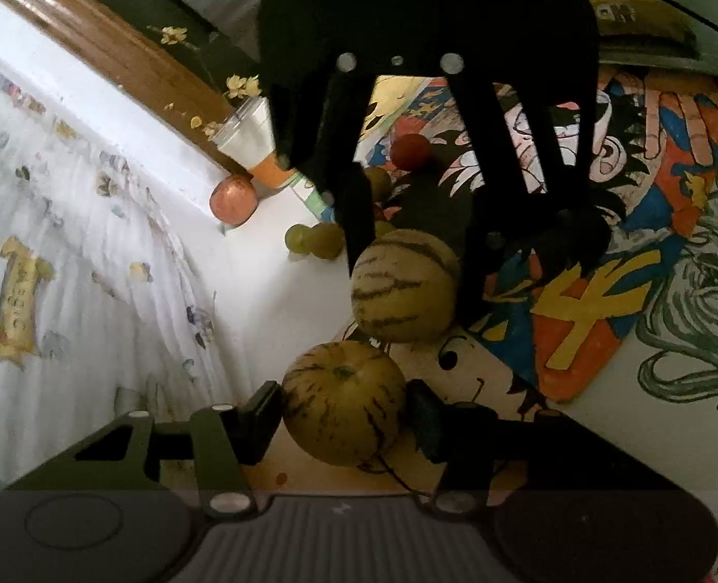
In the comparison between the paper cup seen at x=257, y=146 and the white ribbed blanket seen at x=54, y=270, the closer to the camera is the white ribbed blanket.
Between the polished wooden rail seen at x=96, y=47 and pixel x=387, y=178, the one that comes first in depth is pixel x=387, y=178.
The distance from the camera to pixel x=450, y=261 is 15.6 cm.
Between pixel x=397, y=464 and pixel x=181, y=49, the nearer to the camera turns out to be pixel x=397, y=464.
Pixel x=132, y=243 sits 22.6 cm from the camera.
Seen from the camera, of pixel x=353, y=382 and pixel x=647, y=410 the further one is pixel x=353, y=382.
